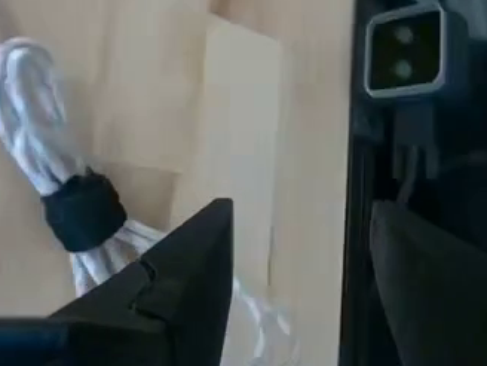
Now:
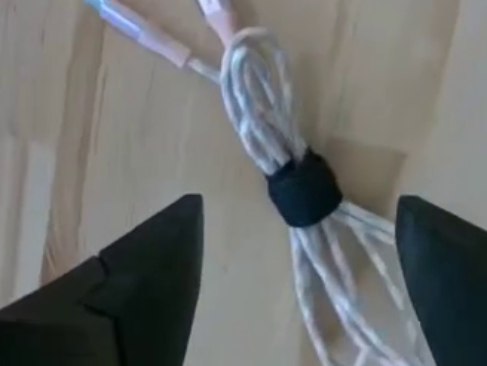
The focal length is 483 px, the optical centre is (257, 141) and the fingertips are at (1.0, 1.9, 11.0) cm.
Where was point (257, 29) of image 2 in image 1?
[29, 39]
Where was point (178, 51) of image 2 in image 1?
out of view
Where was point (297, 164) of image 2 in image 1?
[81, 181]
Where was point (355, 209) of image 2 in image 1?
[140, 226]
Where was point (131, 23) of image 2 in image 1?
out of view
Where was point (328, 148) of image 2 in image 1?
[106, 169]
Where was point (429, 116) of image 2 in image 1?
[193, 139]
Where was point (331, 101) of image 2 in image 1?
[103, 128]
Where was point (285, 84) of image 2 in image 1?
[60, 102]
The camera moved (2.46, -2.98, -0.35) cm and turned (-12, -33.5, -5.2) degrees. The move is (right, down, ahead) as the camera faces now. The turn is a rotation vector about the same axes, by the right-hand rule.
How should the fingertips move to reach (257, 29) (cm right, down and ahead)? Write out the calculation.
In image 1: (29, 39)
Lens distortion: small
Without the rotation = (29, 39) rotated by (12, 33.5, 5.2) degrees = (337, -69)
Disparity in y = -69 - 29 = -98 px
Pixels from centre = -69 - 141 = -210 px
Depth = (focal length * move down - pixels from centre * move ahead) / disparity = (483 * (-2.98) - (-210) * (-0.35)) / (-98) = (-1439.34 - 73.5) / (-98) = -1512.84 / (-98) = 15.4 cm
Right of the camera = (x - centre x) * depth / focal length = (257 - 257) * 15.4 / 483 = 0.0 cm
Down from the camera = (y - centre y) * depth / focal length = (29 - 141) * 15.4 / 483 = -3.6 cm
From the fingertips = (right, down, depth) - fingertips = (0.0, -3.6, 15.4) - (1.0, 1.9, 11.0) = (-1.0, -5.5, 4.4) cm
Between the fingers? no
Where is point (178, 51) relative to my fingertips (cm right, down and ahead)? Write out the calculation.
In image 1: out of view, so can't triangulate
Estimated depth ≈ 16.3 cm
Right of the camera = (x - centre x) * depth / focal length = (178 - 257) * 16.3 / 483 = -2.7 cm
Down from the camera = (y - centre y) * depth / focal length = (51 - 141) * 16.3 / 483 = -3.0 cm
From the fingertips = (right, down, depth) - fingertips = (-2.7, -3.0, 16.3) - (1.0, 1.9, 11.0) = (-3.7, -4.9, 5.3) cm
Between the fingers? no
